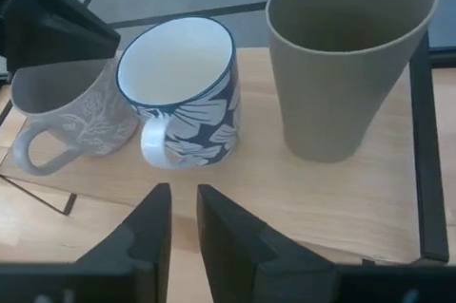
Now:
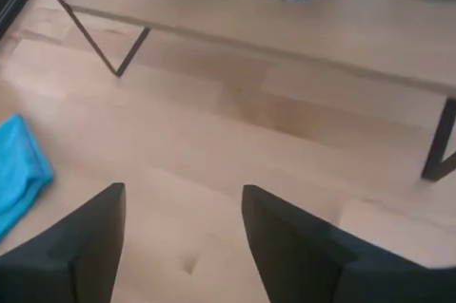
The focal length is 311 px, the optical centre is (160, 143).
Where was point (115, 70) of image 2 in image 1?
[61, 211]
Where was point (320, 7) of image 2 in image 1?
[225, 173]
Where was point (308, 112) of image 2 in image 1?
hidden
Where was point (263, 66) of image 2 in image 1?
hidden
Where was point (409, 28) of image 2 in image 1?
[301, 194]
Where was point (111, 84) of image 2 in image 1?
[59, 223]
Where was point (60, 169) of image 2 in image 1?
out of view
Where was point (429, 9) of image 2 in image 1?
[313, 174]
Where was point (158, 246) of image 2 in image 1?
out of view
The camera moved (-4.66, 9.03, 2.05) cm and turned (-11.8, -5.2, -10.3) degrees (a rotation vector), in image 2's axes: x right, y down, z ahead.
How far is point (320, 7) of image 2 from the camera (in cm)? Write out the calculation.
Same point in image 1: (225, 173)
Lens distortion: small
Without the rotation = (225, 173) rotated by (11.8, 5.2, 10.3) degrees = (254, 123)
Disparity in y = 123 - 7 = 116 px
Pixels from centre = 123 - 143 = -20 px
Depth = (focal length * move down - pixels from centre * move ahead) / disparity = (311 * 9.03 - (-20) * 2.05) / 116 = (2808.33 - (-41)) / 116 = 2849.33 / 116 = 24.6 cm
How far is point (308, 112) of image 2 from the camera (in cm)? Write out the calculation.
Same point in image 1: hidden, so can't triangulate
Depth ≈ 36.0 cm
